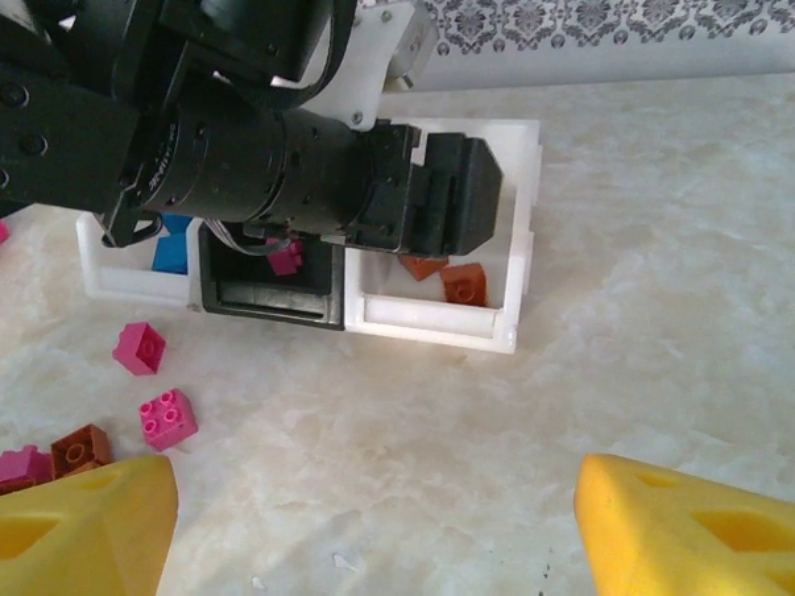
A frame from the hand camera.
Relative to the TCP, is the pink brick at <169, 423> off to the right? No.
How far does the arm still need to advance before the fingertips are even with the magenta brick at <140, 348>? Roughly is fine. About 28 centimetres.
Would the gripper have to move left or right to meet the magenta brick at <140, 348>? Left.
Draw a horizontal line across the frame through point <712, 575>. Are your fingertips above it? Yes.
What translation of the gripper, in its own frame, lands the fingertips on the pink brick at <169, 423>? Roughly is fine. 14 centimetres to the left, 17 centimetres down, 22 centimetres forward.
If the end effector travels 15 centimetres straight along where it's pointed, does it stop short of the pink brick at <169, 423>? Yes.
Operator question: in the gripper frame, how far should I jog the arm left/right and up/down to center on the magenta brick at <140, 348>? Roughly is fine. 18 centimetres to the left, 15 centimetres down.
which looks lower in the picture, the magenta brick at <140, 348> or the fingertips The fingertips.
